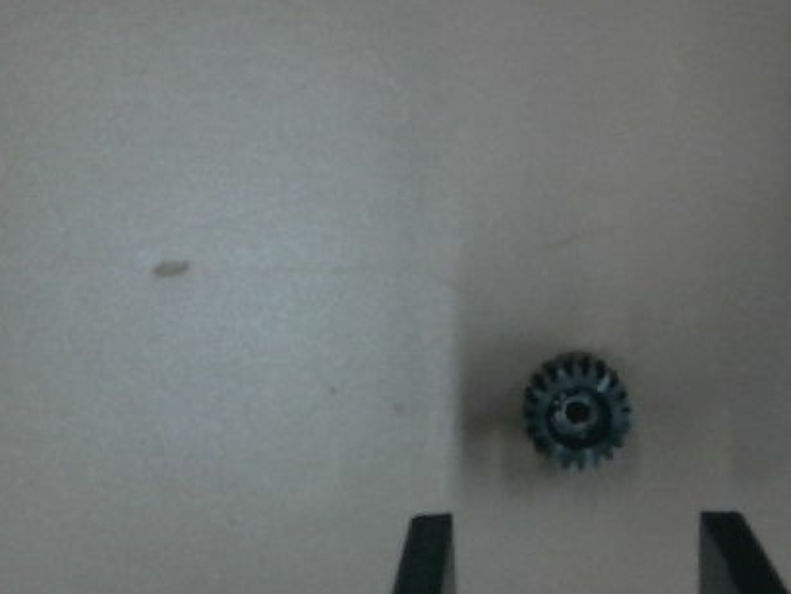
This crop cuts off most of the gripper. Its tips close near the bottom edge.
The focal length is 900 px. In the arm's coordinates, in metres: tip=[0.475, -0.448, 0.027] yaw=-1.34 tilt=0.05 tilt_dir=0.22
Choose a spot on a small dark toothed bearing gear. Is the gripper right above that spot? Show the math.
Small dark toothed bearing gear: at (575, 409)
Where the gripper would land: (564, 503)
Error right in the picture ≈ 0.003 m
Error up in the picture ≈ 0.022 m
Picture right, in the arm's axes = (cos(yaw), sin(yaw)) = (cos(-1.34), sin(-1.34)) = (0.229, -0.973)
Picture up, in the arm's axes = (-sin(yaw), cos(yaw)) = (0.973, 0.229)
Move = error right × picture right + error up × picture up = 0.003 × (0.229, -0.973) + 0.022 × (0.973, 0.229) = (0.022, 0.002) m
Target = tip + move = (0.475, -0.448) + (0.022, 0.002) = (0.497, -0.446) m
Length of the move = √(0.022² + 0.002²) = 0.022 m
Lined up (within 0.02 m)? 0.022 ≥ 0.02, so no
